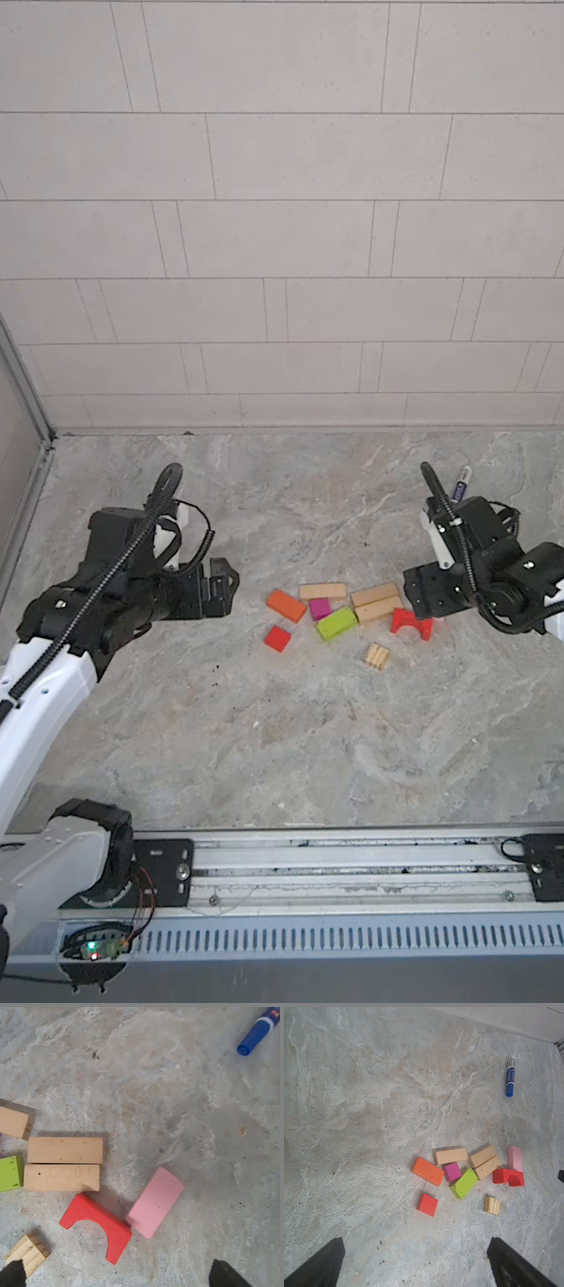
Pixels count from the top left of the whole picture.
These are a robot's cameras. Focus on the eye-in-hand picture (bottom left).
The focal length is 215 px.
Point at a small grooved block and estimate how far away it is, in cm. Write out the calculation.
Position in the image: (29, 1248)
Opposite edges: (16, 1244), (39, 1266)
Size in the image = √((39 - 16)² + (1266 - 1244)²) = 32 px
Real size ≈ 3.0 cm
Depth = focal length · real size / size in the image = 215 · 3.0 / 32 = 20.2 cm
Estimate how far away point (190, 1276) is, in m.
0.21
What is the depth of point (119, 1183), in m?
0.23
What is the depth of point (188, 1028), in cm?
24.2
